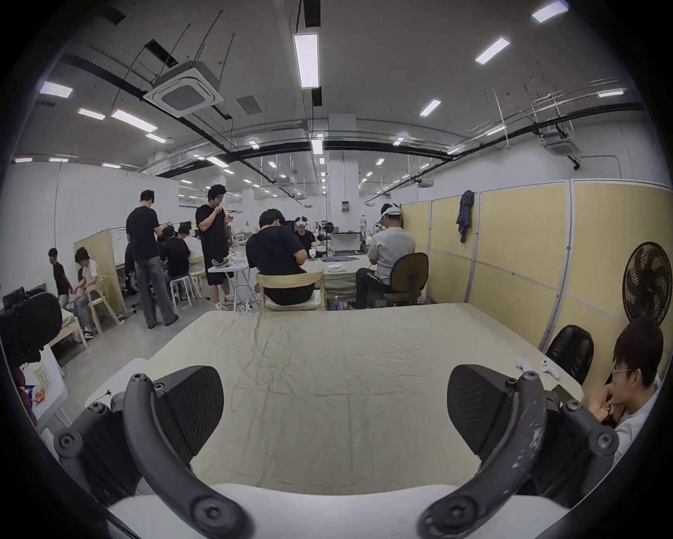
Of the spot at pixel column 161, row 251 and the spot at pixel column 417, row 421, nearest the camera position is the spot at pixel column 417, row 421.
The camera depth at the spot at pixel column 427, row 367 is 0.711 m.
Measured from the camera, the farther of the spot at pixel column 404, row 107 and the spot at pixel column 297, row 408 is the spot at pixel column 404, row 107.
The camera sees the spot at pixel column 305, row 252 at a depth of 1.415 m.
